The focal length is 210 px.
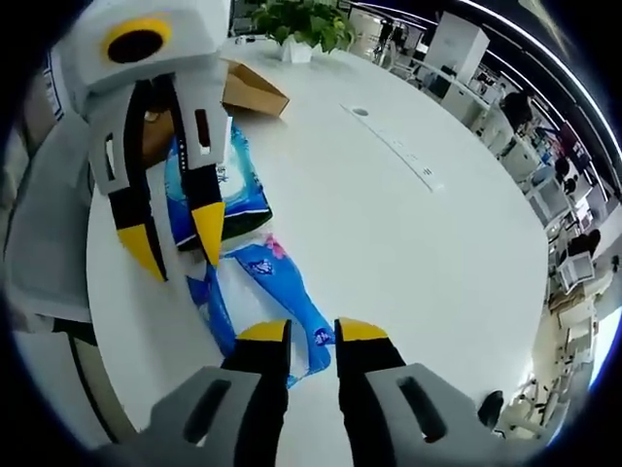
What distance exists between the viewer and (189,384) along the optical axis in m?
0.044

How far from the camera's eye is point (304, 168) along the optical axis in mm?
289

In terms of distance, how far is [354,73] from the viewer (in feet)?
1.991

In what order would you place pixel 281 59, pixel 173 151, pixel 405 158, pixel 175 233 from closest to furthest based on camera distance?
pixel 175 233, pixel 173 151, pixel 405 158, pixel 281 59

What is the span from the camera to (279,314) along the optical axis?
13.4 cm

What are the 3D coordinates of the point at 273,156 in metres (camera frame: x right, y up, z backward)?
(-0.058, 0.112, -0.294)

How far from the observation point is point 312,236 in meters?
0.236

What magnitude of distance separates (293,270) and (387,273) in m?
0.122

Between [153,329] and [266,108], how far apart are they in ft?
1.193

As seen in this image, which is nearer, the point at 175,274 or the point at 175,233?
the point at 175,233

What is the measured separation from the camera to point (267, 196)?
255 mm

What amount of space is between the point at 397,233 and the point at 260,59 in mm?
815

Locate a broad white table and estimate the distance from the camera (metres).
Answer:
[408, 223], 0.270 metres

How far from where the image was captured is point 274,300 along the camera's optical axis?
139mm

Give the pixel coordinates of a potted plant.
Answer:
(309, 25)

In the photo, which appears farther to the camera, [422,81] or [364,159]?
[422,81]

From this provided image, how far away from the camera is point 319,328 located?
0.143 metres

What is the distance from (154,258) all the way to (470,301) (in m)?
0.367

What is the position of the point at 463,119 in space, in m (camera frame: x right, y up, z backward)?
(2.076, 1.521, -1.928)
